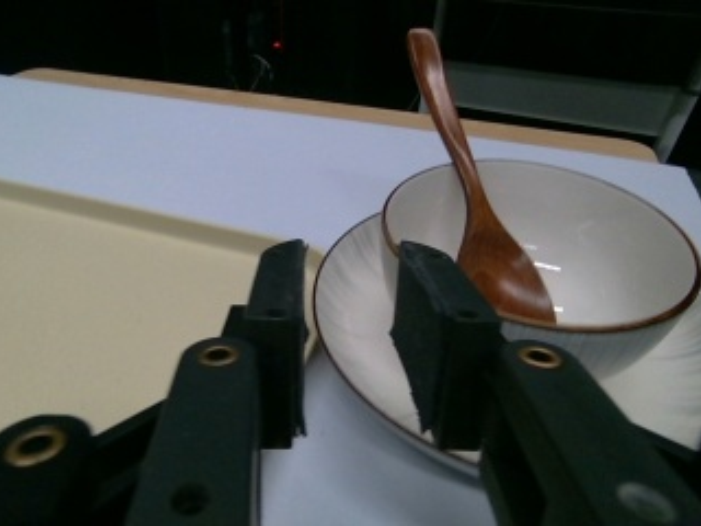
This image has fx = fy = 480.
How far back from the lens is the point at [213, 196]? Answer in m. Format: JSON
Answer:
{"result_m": 0.346}
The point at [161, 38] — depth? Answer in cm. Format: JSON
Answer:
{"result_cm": 141.5}
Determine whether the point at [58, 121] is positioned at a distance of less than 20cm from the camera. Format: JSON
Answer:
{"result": false}
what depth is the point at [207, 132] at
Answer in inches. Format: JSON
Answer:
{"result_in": 17.1}
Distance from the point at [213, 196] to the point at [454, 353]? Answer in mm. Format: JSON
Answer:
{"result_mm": 300}
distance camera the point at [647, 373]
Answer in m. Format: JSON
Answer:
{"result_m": 0.221}
